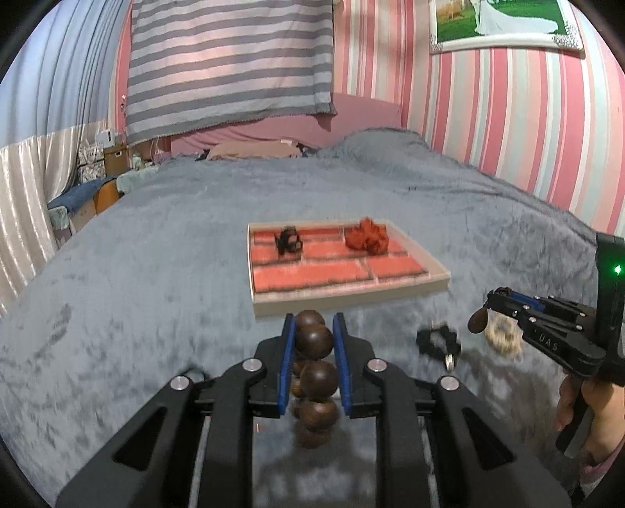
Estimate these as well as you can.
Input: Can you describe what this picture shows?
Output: A gripper holds a string of brown beads above a grey-covered bed with a brick-patterned tray and scrunchies, while a hand holds another gripper at the right in a room with striped wallpaper.
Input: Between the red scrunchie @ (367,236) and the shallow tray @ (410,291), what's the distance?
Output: 157 mm
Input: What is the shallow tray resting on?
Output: a bed with a grey cover
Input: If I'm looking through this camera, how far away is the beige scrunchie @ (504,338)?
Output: 256 mm
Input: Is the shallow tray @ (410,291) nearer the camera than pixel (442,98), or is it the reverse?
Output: the shallow tray @ (410,291)
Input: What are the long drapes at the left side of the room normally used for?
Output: covering a window
